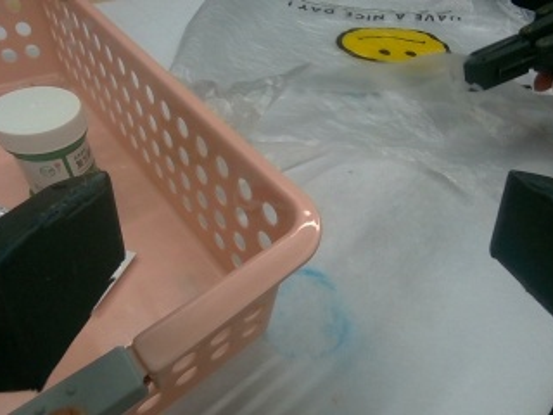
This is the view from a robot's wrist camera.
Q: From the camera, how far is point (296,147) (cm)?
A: About 26.8 cm.
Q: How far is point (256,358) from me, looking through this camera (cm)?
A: About 17.0 cm.
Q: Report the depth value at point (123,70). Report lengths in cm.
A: About 19.4 cm.
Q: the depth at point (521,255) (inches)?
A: About 2.9 in.
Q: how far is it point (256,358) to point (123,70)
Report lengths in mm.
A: About 157 mm.
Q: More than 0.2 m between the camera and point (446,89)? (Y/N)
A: Y.
